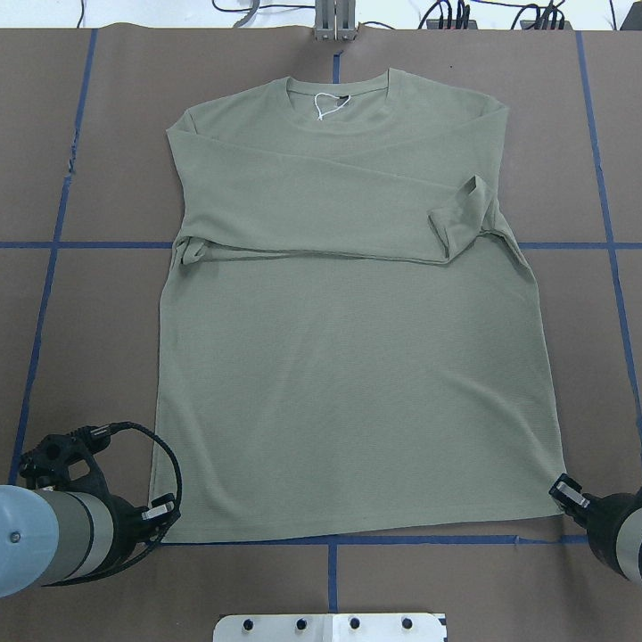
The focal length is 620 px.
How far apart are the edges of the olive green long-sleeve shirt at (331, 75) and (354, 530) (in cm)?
69.3
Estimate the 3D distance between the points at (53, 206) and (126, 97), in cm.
21.1
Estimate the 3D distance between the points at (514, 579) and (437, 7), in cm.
99.1
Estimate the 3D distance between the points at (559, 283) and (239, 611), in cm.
60.0
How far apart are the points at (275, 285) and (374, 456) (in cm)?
27.3
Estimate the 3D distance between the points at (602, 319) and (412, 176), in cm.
34.2
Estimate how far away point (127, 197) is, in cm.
92.6
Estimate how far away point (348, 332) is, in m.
0.853
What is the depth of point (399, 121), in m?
0.974
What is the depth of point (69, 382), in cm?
82.3
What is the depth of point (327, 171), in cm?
93.4
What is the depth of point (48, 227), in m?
0.901
